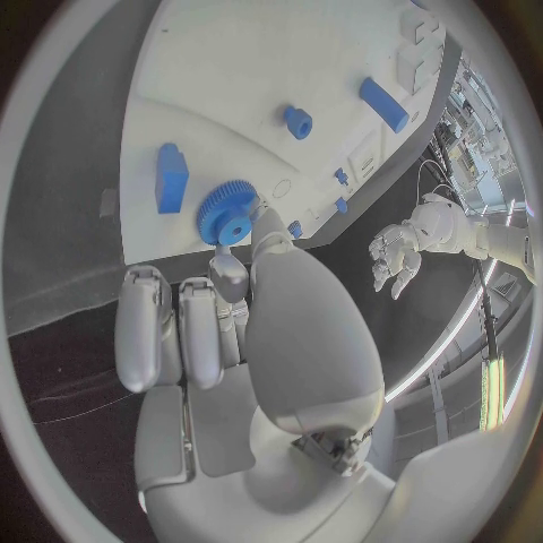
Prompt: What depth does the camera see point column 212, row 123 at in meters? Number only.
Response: 0.069

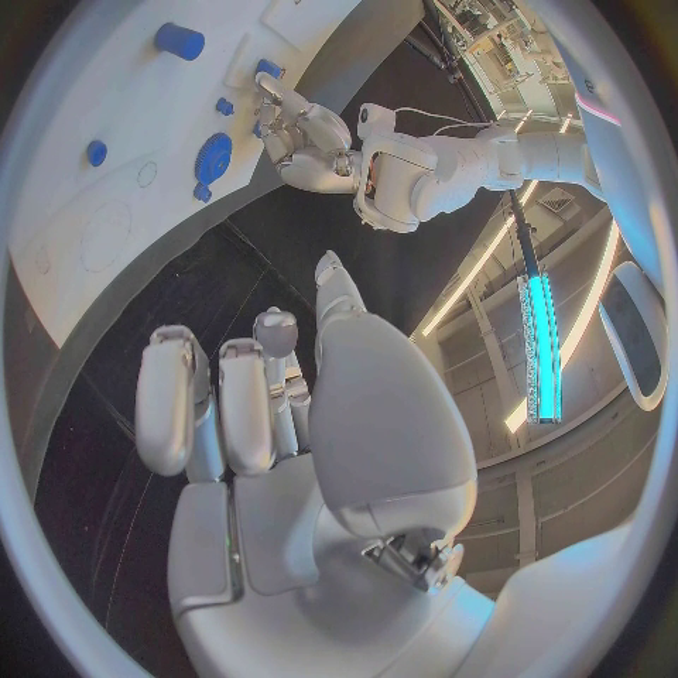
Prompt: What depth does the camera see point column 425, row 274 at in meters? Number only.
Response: 1.180

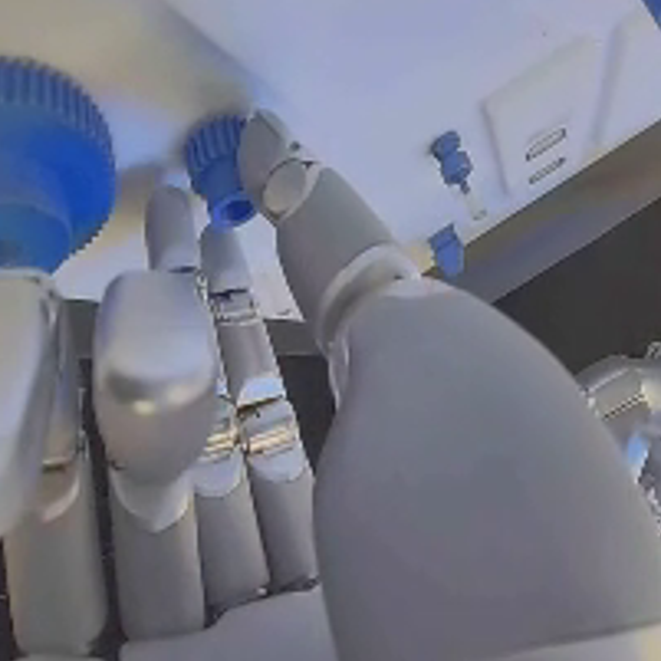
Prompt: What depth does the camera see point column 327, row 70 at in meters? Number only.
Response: 0.118

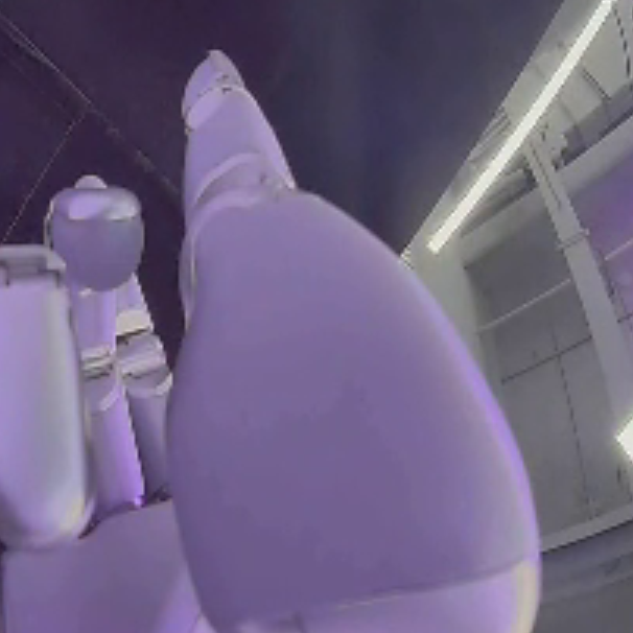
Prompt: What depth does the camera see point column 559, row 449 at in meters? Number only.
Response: 2.524

